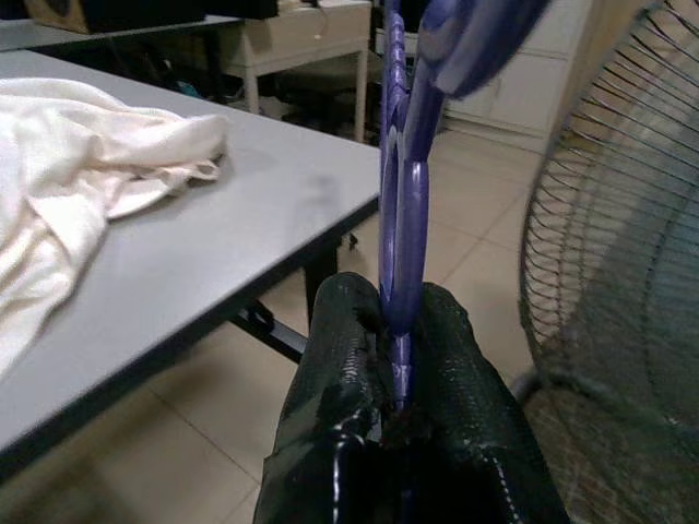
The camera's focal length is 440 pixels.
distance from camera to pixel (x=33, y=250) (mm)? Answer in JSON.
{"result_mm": 241}
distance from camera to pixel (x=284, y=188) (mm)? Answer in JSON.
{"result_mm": 337}
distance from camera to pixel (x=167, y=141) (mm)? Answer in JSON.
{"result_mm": 313}
